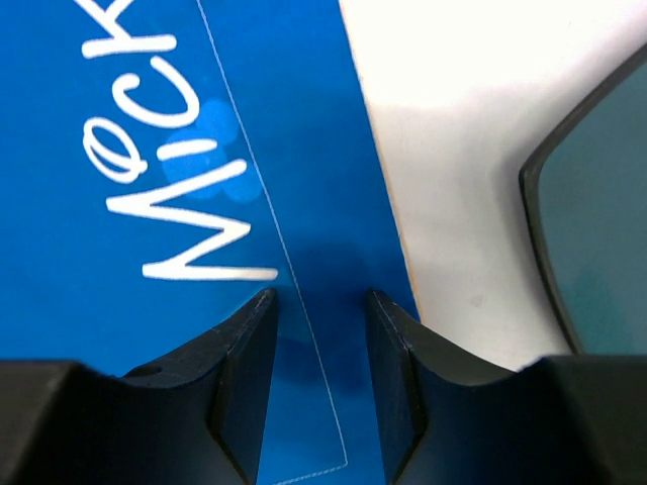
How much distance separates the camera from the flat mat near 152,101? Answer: 14 centimetres
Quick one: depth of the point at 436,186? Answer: 15 centimetres
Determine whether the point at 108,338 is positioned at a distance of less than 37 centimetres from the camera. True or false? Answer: true
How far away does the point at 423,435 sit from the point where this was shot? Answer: 6 centimetres
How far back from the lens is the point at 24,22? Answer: 13 centimetres
